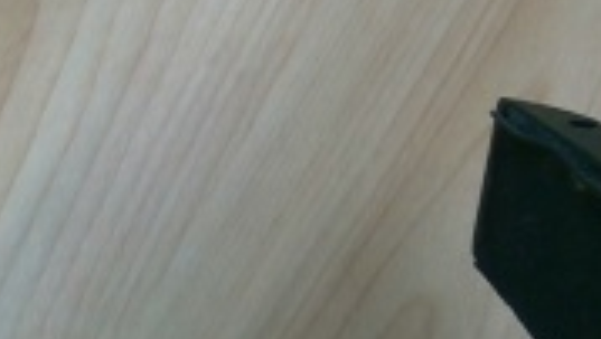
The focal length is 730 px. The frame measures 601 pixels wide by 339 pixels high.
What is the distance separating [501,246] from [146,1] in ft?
0.367

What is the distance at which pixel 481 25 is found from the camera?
0.165 meters

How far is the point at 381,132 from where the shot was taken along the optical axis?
15.8cm

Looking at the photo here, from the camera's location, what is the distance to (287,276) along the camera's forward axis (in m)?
0.148

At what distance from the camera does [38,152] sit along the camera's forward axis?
0.162 meters

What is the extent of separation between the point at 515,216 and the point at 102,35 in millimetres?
114

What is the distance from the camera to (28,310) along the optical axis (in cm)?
14.9

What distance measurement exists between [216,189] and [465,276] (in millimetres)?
52

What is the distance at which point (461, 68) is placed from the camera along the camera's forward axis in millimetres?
161

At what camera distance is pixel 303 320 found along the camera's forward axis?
145mm

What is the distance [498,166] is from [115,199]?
0.088 metres

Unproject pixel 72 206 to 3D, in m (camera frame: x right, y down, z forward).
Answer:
(-0.051, 0.008, 0.157)

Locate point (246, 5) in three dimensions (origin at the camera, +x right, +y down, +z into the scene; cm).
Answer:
(-1.3, -3.9, 17.2)

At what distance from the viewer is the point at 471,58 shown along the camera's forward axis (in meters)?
0.162

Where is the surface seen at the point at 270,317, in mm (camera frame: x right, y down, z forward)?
(-6, 29, 145)

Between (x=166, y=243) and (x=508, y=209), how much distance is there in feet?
0.257

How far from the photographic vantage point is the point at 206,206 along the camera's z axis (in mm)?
154

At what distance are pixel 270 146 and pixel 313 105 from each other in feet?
0.043
